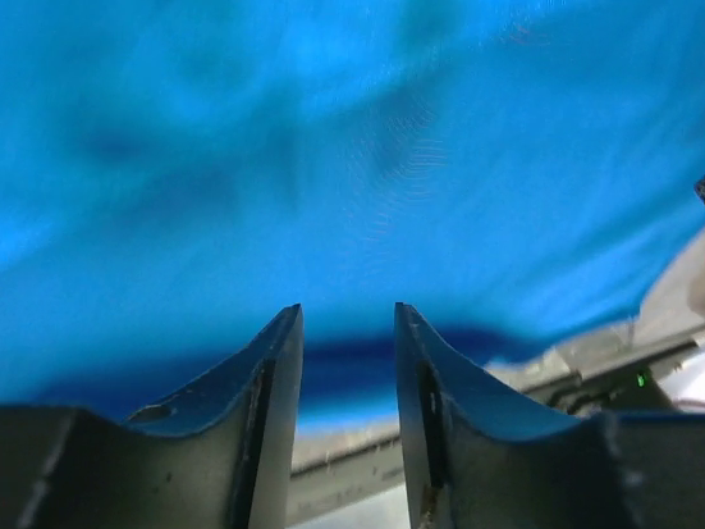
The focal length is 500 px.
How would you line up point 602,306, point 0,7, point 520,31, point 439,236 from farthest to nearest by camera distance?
point 602,306
point 439,236
point 520,31
point 0,7

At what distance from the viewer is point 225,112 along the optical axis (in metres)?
0.13

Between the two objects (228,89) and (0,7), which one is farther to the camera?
(228,89)

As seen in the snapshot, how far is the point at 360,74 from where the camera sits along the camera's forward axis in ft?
0.45

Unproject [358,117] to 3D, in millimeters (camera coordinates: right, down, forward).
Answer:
(2, -43, 146)

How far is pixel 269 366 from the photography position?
98mm

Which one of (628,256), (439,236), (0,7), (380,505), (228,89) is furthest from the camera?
(380,505)

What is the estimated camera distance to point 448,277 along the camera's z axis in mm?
237

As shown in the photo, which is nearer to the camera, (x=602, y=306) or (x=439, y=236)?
(x=439, y=236)

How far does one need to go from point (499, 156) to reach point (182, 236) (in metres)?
0.12

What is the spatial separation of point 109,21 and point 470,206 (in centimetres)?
14.3

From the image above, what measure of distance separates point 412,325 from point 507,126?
0.09 m

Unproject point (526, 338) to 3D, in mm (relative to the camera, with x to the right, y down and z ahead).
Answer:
(117, 50, 336)

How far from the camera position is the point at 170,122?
126 mm

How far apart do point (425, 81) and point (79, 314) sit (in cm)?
13.2

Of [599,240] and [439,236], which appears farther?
[599,240]

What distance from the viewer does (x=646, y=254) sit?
0.31 meters

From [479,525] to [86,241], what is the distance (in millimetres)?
129

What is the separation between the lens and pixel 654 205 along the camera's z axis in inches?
10.40

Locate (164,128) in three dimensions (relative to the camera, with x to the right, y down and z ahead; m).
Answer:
(-0.048, -0.035, 0.126)

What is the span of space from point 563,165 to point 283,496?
165 mm

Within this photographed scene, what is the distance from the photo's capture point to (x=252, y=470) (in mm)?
80

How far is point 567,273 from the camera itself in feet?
0.94
